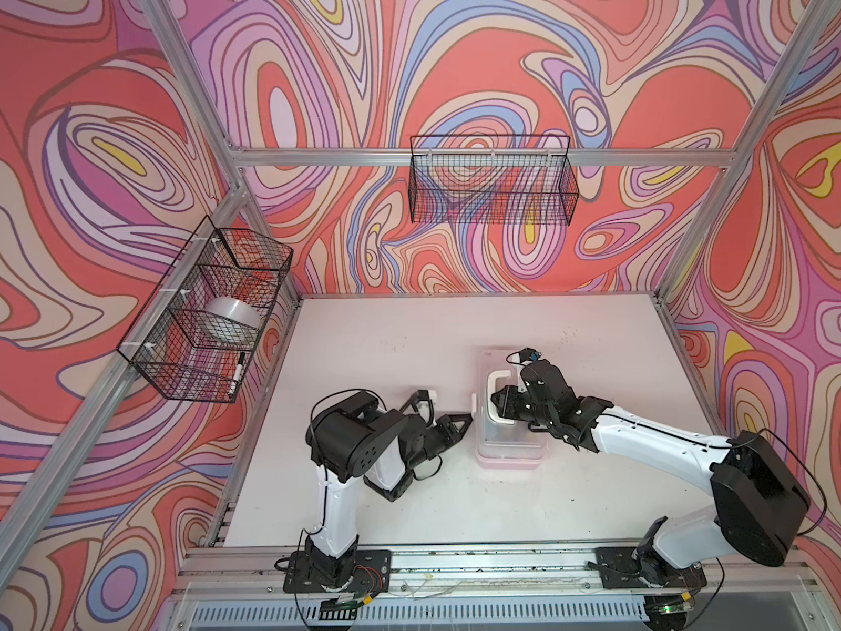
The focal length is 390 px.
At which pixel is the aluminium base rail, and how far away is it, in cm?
(448, 584), 73.6 cm
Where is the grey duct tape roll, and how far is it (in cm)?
(239, 311), 75.1 cm
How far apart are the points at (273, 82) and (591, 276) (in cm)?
98.9
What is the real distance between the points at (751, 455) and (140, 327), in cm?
93.8
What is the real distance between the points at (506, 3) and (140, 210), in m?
0.778
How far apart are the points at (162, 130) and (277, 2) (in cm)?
32.5
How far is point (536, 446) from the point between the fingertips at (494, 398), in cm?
13.6
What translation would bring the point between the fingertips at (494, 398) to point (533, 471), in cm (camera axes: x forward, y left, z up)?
1.1, -8.9, -16.6
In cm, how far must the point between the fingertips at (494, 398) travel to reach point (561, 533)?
30.7
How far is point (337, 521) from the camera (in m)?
0.598
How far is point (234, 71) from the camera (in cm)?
79.9
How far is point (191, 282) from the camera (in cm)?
74.8
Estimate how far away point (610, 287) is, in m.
1.289
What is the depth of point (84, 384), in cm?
58.5
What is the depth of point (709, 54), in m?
0.791
